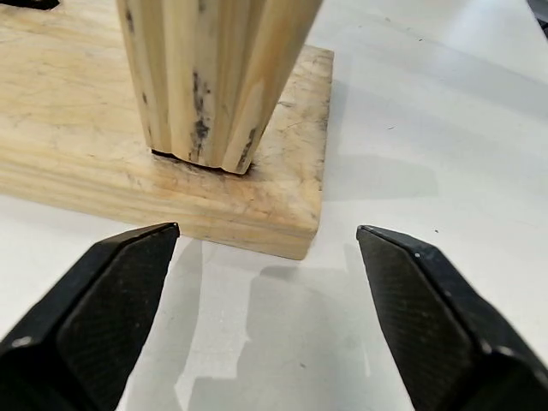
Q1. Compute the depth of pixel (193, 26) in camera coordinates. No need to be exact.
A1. Approximately 6 cm.

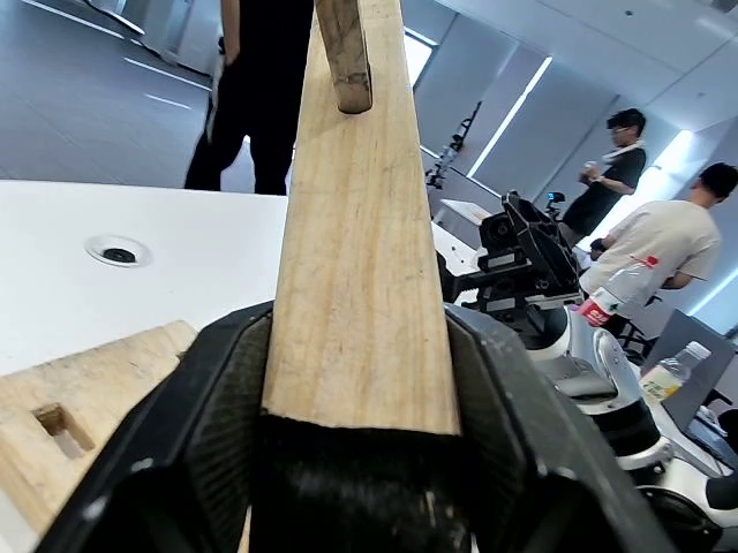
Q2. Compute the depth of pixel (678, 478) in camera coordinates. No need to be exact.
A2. Approximately 26 cm.

